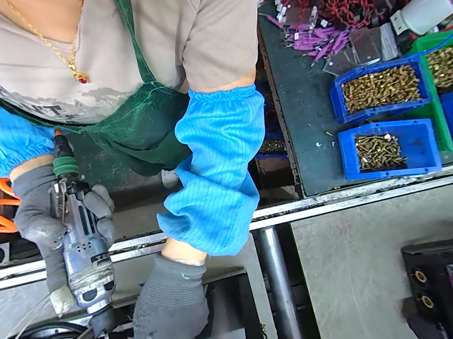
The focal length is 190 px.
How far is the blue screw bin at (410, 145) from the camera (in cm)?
41.7
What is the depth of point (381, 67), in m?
0.386
